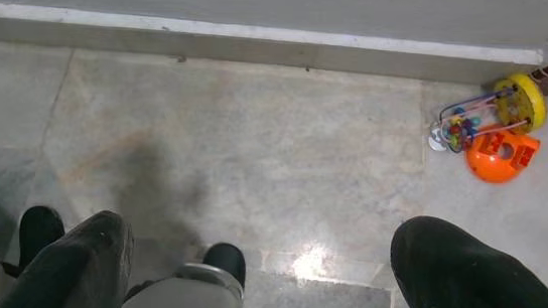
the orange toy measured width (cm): 8.1
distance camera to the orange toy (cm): 60.9
